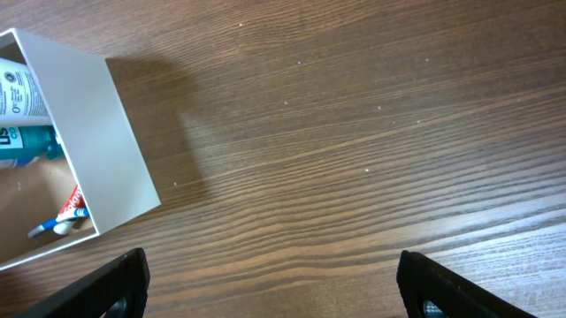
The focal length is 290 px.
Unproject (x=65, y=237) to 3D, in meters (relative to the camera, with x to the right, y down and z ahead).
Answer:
(-0.261, 0.097, 0.346)

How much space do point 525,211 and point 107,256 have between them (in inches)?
19.12

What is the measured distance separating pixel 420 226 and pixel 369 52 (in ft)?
0.644

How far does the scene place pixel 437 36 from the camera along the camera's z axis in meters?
0.292

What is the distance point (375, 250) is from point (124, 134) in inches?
12.26

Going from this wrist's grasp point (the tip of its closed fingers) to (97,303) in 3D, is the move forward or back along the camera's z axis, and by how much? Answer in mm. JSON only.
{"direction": "back", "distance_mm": 27}

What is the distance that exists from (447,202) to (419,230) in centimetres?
4.1

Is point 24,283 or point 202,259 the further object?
point 24,283

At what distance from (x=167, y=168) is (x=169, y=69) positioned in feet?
0.375

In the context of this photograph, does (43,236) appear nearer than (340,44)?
No

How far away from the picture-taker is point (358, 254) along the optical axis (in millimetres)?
324

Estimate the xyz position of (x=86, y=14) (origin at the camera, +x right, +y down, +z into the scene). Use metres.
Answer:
(-0.226, -0.168, 0.331)

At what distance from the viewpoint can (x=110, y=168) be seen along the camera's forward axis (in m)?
0.280

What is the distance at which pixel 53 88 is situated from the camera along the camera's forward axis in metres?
0.247

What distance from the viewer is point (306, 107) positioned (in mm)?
314

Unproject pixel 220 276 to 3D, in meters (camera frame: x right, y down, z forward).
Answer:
(-0.072, 0.143, 0.345)

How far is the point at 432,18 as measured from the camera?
0.291m

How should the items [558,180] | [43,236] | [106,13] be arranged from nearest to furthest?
[558,180], [106,13], [43,236]

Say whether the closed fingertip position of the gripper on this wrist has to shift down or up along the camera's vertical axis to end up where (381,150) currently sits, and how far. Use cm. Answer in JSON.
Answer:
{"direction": "up", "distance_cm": 4.3}

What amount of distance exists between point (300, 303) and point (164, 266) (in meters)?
0.171

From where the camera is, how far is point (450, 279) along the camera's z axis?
71mm

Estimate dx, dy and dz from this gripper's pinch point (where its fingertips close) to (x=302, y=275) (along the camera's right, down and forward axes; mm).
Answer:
(25, 102, 239)

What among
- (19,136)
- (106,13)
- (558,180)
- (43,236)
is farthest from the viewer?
(43,236)

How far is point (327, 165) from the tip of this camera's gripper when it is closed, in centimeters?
23.1

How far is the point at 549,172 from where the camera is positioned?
0.963ft

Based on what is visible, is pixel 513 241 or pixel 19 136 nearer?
pixel 19 136

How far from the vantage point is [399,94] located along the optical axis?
0.991 feet
